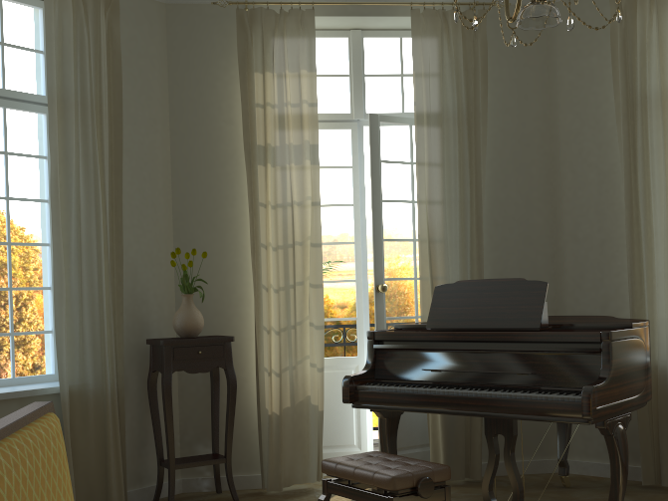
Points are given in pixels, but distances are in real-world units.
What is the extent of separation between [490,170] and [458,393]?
7.99 feet

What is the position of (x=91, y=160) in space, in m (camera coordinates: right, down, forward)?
(-1.53, -0.56, 5.62)

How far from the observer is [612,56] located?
6.16 m

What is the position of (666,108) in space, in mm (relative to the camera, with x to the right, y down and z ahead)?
(2212, -944, 5908)

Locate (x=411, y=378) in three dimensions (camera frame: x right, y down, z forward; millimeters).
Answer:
(444, 734, 5009)

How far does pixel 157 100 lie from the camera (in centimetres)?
631

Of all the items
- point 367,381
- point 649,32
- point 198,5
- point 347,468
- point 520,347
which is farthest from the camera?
point 198,5

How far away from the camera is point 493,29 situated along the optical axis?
6634mm

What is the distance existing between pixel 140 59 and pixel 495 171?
8.74 feet

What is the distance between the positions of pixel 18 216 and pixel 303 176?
1.92 metres

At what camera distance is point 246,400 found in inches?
249

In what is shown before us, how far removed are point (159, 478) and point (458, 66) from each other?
3567mm

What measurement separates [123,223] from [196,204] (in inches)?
22.8

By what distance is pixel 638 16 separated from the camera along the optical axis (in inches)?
239

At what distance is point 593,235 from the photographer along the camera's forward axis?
6391mm

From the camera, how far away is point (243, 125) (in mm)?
6224

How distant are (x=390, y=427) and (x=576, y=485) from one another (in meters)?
1.66

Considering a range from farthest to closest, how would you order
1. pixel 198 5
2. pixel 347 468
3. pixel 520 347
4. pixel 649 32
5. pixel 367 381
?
pixel 198 5 > pixel 649 32 > pixel 367 381 > pixel 520 347 > pixel 347 468

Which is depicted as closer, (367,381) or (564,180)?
(367,381)

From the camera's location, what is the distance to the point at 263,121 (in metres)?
6.24

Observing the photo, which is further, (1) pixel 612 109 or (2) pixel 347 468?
(1) pixel 612 109

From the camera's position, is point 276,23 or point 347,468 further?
point 276,23

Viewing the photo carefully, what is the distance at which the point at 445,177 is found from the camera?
20.9 ft
